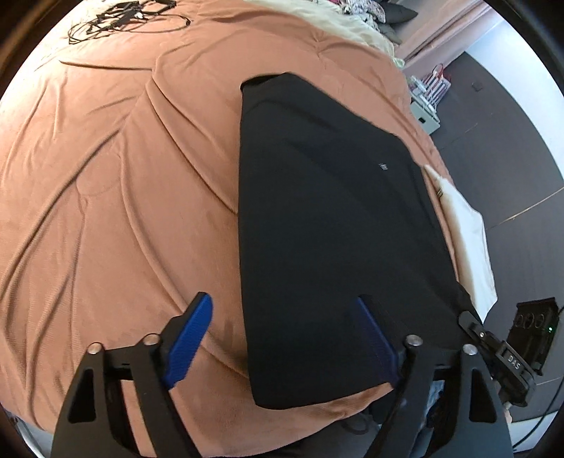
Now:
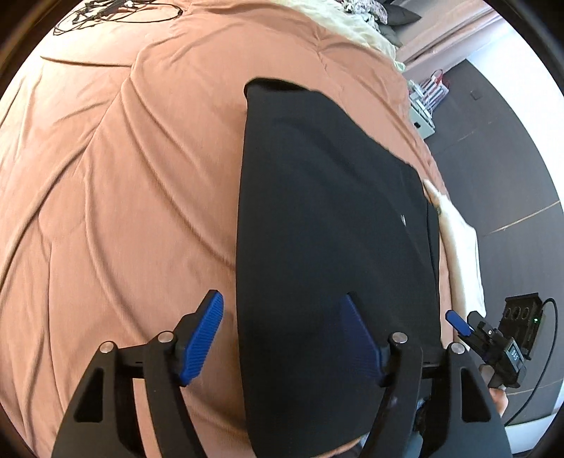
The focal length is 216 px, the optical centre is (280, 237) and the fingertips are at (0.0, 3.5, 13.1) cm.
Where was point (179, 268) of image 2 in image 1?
[200, 218]
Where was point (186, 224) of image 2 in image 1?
[205, 185]
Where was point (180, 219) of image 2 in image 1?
[201, 181]
